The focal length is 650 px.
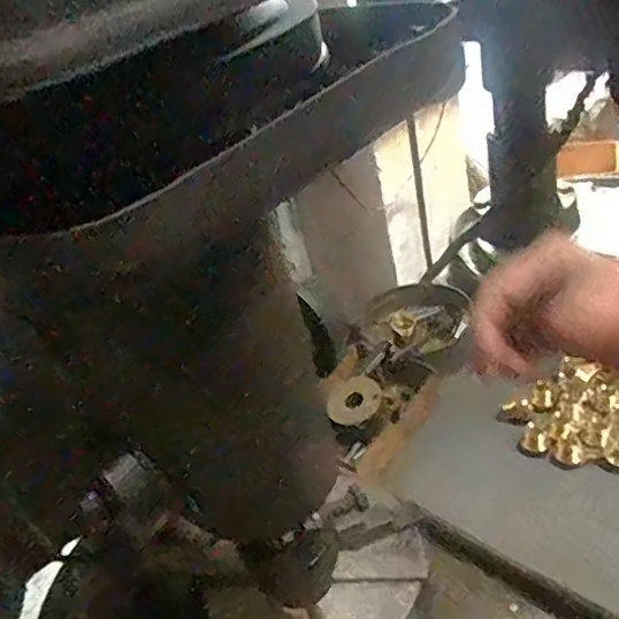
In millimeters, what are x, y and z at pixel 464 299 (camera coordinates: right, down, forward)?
(215, -14, 900)

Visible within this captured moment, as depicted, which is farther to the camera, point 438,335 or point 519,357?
point 438,335

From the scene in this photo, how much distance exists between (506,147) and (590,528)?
21.49 inches

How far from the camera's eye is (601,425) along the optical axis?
2.229 feet

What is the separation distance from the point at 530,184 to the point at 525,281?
2.178ft

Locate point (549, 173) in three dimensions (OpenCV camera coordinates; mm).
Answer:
(351, -200, 948)

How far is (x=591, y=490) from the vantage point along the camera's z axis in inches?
25.19

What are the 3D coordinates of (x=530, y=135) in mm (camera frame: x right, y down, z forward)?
(315, -248, 921)

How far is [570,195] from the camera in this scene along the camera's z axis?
0.977m

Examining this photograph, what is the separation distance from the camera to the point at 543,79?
0.843 meters

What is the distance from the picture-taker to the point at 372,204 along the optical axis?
4.530 feet

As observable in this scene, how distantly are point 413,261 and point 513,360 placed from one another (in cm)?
110.8

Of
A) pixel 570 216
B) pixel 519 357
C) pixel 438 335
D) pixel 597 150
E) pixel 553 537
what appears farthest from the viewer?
pixel 597 150

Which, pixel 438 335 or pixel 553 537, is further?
pixel 438 335

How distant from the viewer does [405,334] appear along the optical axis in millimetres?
896

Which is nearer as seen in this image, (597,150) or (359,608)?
(359,608)

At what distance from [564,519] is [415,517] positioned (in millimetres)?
203

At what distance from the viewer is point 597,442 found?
671 mm

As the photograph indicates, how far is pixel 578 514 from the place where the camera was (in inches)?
24.36

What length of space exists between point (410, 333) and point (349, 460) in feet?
0.777

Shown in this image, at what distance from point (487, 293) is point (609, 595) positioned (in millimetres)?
359

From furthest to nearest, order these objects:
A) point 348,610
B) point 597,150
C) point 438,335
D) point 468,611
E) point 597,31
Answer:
point 597,150 > point 438,335 > point 597,31 > point 468,611 > point 348,610

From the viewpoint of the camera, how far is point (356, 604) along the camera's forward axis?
446mm
